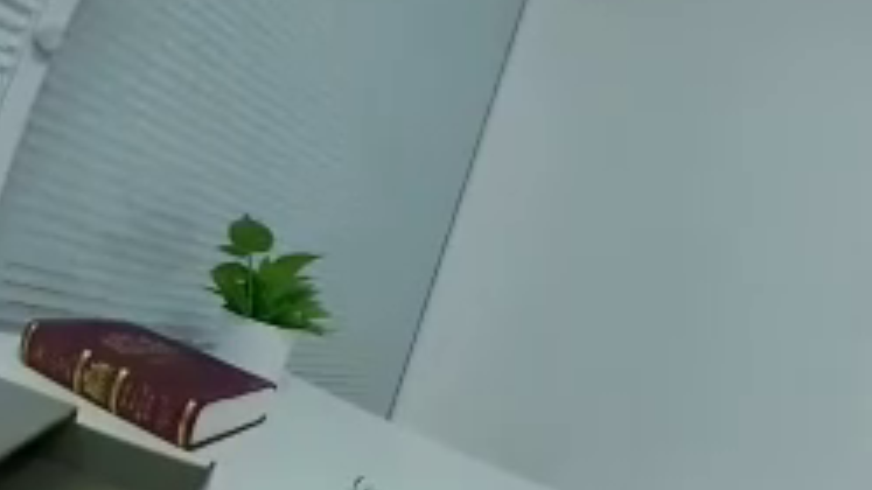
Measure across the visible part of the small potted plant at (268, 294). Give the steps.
Actual span ~ 19.5 cm
Opposite edges: (265, 224), (273, 378)
Apparent span = sqrt((273 - 265)**2 + (378 - 224)**2) = 154 px
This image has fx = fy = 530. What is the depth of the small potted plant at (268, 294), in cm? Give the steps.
Distance from the camera = focal length * actual span / apparent span = 530 * 19.5 / 154 = 67.1 cm
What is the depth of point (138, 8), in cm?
55.5
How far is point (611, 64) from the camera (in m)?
1.529
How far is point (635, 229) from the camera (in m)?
1.420
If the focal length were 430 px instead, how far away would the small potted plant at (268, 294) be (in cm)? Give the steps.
Distance from the camera = focal length * actual span / apparent span = 430 * 19.5 / 154 = 54.4 cm
